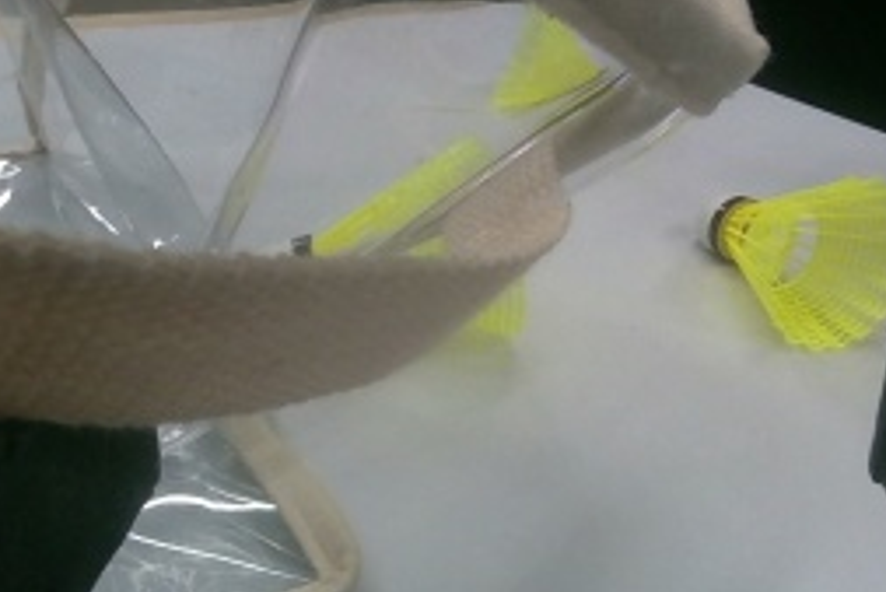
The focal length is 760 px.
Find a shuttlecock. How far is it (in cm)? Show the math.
Location: (817, 243)
Endpoints: (805, 190), (832, 348)
Size in pixels = √((832 − 805)² + (348 − 190)²) = 160 px
Real size ≈ 6.0 cm
Distance from the camera = focal length × real size ÷ size in pixels = 760 × 6.0 ÷ 160 = 28.5 cm
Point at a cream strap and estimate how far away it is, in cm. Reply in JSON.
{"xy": [239, 338], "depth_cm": 6.3}
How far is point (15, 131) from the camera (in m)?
0.319
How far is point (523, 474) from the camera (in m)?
0.201
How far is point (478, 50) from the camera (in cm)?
54.4
